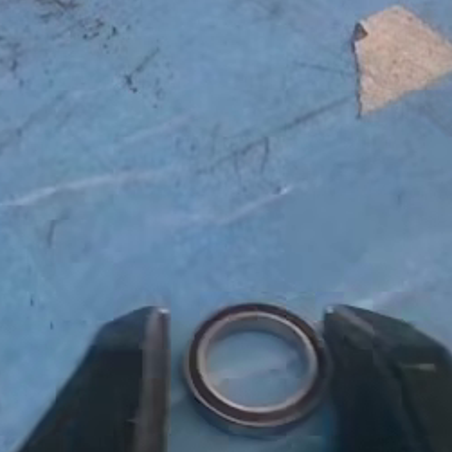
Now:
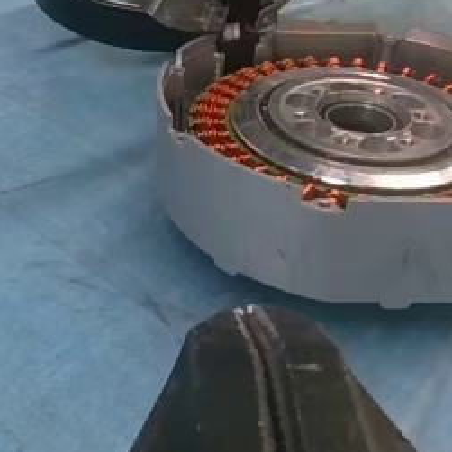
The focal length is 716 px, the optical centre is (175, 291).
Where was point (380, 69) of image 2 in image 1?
out of view
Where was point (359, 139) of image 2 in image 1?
out of view
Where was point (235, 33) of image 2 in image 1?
out of view
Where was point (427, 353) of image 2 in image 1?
out of view
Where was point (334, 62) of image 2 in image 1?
out of view
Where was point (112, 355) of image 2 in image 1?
out of view
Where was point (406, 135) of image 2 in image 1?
out of view
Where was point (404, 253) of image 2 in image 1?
out of view
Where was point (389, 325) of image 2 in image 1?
out of view
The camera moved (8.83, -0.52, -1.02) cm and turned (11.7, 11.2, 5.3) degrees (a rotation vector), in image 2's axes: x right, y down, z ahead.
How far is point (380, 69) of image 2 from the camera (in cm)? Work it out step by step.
Match in image 1: out of view, so can't triangulate
Estimated depth ≈ 18.9 cm
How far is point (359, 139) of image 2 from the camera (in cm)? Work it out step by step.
Match in image 1: out of view, so can't triangulate
Estimated depth ≈ 15.4 cm
